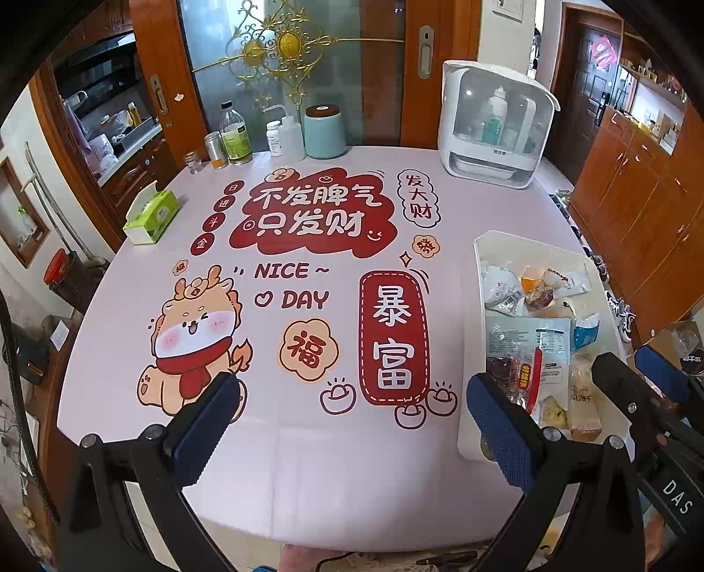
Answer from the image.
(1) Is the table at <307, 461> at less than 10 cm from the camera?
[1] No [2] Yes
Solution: [1] No
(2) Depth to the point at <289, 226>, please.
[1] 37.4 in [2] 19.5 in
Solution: [2] 19.5 in
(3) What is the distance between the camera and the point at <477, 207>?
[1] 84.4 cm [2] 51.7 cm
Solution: [2] 51.7 cm
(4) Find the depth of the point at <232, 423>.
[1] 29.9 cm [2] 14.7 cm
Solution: [1] 29.9 cm
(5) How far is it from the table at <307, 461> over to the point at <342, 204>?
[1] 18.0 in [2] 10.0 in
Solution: [1] 18.0 in
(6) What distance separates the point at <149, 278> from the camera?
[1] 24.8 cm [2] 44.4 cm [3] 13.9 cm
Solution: [2] 44.4 cm
